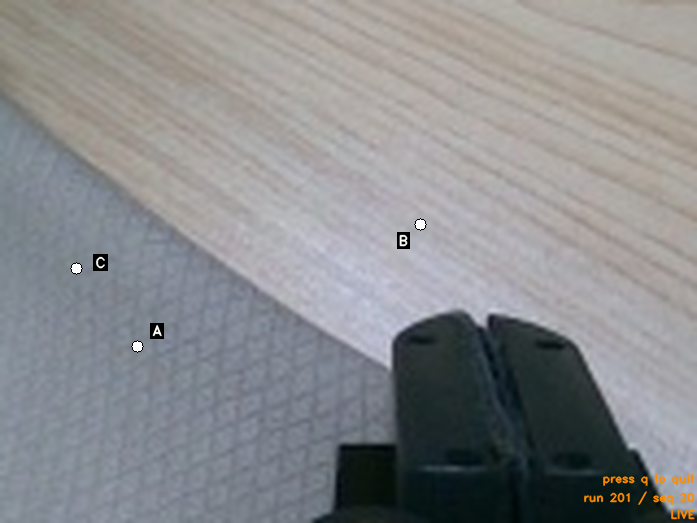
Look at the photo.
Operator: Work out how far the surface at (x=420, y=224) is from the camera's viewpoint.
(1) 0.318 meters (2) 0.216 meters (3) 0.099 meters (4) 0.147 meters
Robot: 4
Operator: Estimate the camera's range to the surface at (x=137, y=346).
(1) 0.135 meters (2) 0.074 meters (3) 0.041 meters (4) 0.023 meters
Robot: 1
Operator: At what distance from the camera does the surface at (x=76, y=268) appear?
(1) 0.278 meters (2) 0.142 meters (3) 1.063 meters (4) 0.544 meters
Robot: 2
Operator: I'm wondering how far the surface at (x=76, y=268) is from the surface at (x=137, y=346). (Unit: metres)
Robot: 0.017 meters
